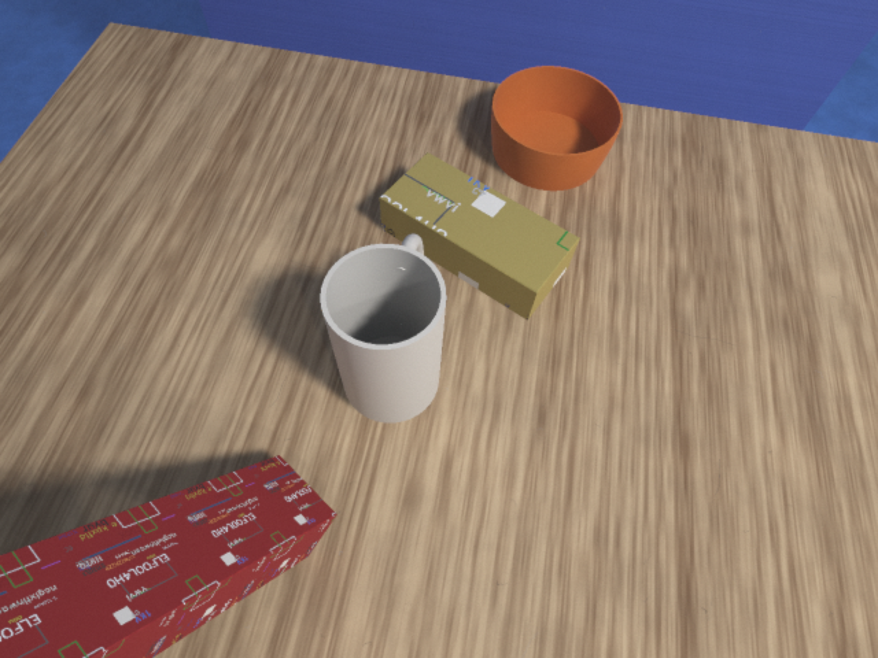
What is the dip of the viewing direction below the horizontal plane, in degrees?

61 deg

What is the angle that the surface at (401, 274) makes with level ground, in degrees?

90 deg

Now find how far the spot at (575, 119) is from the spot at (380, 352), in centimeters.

36.4 centimeters

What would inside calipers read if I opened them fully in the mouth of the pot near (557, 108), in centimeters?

10.8 centimeters

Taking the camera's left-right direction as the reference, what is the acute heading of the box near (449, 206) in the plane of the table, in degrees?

36 deg

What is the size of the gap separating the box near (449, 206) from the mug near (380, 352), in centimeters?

3.6 centimeters

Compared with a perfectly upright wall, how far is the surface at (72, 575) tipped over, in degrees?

40 deg

